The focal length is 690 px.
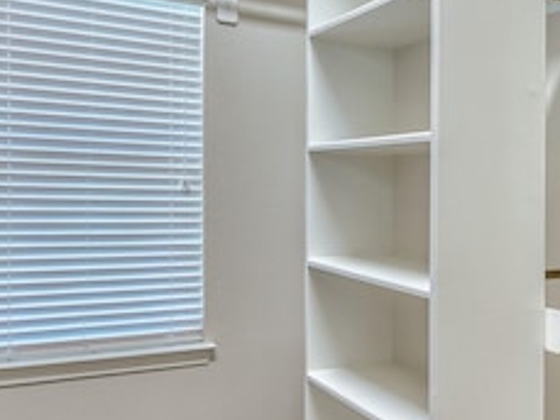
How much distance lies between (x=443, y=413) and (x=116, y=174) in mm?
1600

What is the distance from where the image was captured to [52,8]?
2.42 m

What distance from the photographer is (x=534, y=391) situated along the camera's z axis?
1.43 m

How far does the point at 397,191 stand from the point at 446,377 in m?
0.82

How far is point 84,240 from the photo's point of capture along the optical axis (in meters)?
2.53

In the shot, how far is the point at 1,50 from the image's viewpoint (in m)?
2.36

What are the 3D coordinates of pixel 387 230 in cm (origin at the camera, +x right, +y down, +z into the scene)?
(33, 6, 202)

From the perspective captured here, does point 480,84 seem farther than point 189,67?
No

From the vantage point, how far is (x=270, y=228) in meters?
2.78

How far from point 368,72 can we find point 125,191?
1.07m

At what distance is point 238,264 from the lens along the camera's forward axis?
2749 millimetres

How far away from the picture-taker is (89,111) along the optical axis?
8.21 feet

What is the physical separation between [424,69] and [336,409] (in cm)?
98

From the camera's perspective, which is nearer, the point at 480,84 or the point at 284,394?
the point at 480,84

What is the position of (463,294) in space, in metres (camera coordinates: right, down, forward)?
(0.37, 0.16, 1.35)

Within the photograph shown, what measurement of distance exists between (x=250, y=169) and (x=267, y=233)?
265 millimetres

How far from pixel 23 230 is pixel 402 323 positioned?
1318 millimetres

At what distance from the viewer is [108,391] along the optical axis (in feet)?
8.51

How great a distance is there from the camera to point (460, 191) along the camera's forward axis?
1.33 metres

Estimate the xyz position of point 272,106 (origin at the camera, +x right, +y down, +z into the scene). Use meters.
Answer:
(-0.02, -0.42, 2.74)
